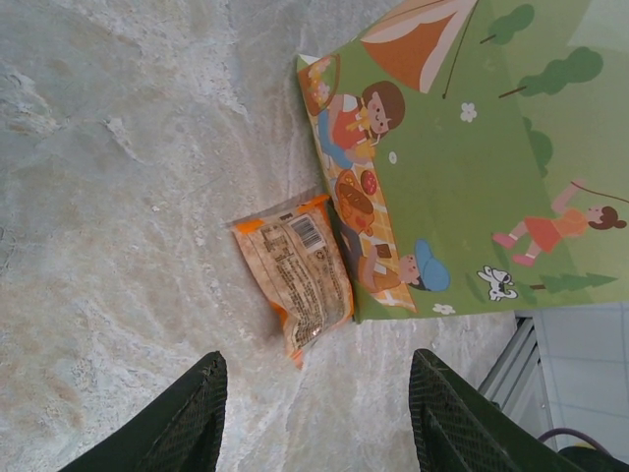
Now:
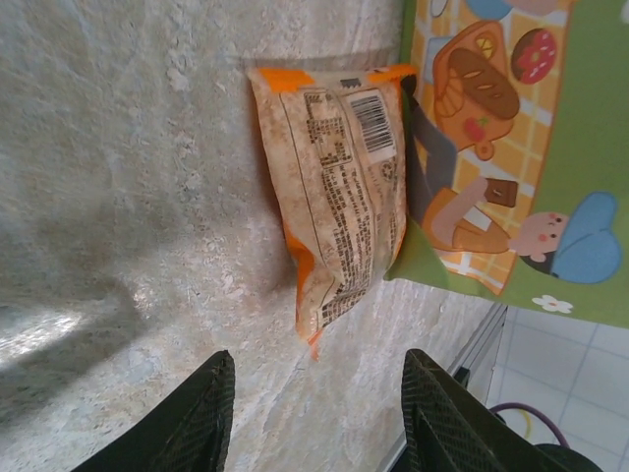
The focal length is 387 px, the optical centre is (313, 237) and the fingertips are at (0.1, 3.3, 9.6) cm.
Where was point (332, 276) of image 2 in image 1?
[294, 317]
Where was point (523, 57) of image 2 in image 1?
[365, 183]
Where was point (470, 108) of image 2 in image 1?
[355, 211]
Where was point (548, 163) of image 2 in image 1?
[394, 230]
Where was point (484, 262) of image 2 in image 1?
[396, 293]
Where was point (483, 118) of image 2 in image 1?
[361, 215]
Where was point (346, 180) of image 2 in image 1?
[292, 266]
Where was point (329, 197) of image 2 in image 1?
[283, 276]
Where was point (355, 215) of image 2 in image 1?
[300, 283]
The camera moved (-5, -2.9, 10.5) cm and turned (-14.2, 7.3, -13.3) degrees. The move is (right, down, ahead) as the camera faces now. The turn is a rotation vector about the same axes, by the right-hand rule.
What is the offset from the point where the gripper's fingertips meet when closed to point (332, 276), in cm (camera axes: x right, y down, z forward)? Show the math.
Same point in image 1: (294, 317)
Lens distortion: small
Corrected for the turn = (294, 317) rotated by (14.2, -7.3, 13.3) degrees = (238, 209)
Disparity in x = 238 − 332 = -94 px
Pixels from centre = 238 − 313 = -75 px
Depth = (focal length × move right − pixels from centre × move ahead) ÷ disparity = (387 × (-5) − (-75) × 10.5) ÷ (-94) = (-1935 − (-787.5)) ÷ (-94) = -1147.5 ÷ (-94) = 12.2 cm
Right of the camera = (x − centre x) × depth ÷ focal length = (332 − 313) × 12.2 ÷ 387 = 0.6 cm
Down from the camera = (y − centre y) × depth ÷ focal length = (276 − 237) × 12.2 ÷ 387 = 1.2 cm
From the fingertips = (right, down, depth) − fingertips = (0.6, 1.2, 12.2) − (0.1, 3.3, 9.6) = (0.5, -2.1, 2.6) cm
Would closing now pinch that exact spot? no
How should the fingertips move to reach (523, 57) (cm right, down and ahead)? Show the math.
Same point in image 1: (365, 183)
Lens distortion: small
Corrected for the turn = (365, 183) rotated by (14.2, -7.3, 13.3) degrees = (340, 90)
Disparity in x = 340 − 523 = -183 px
Pixels from centre = 340 − 313 = 27 px
Depth = (focal length × move right − pixels from centre × move ahead) ÷ disparity = (387 × (-5) − 27 × 10.5) ÷ (-183) = (-1935 − 283.5) ÷ (-183) = -2218.5 ÷ (-183) = 12.1 cm
Right of the camera ≈ 6.7 cm
Down from the camera ≈ -5.7 cm
From the fingertips = (right, down, depth) − fingertips = (6.7, -5.7, 12.1) − (0.1, 3.3, 9.6) = (6.6, -9.0, 2.5) cm
Would closing now pinch that exact spot? no
